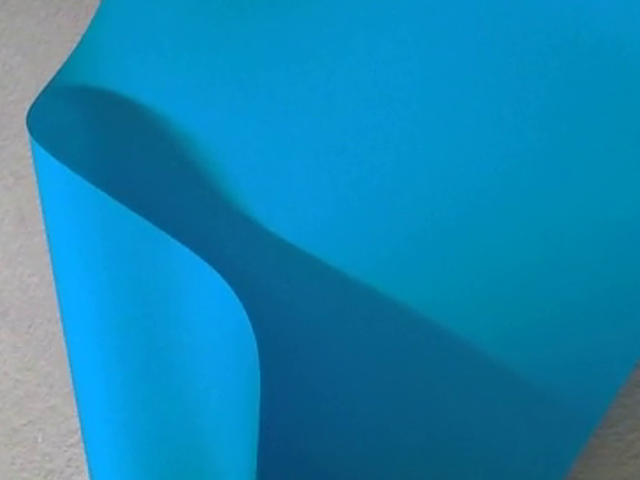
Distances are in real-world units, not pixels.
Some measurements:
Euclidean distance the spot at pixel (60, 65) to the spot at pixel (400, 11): 6.4 cm
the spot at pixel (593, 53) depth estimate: 8.2 cm
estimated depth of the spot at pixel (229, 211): 10.3 cm
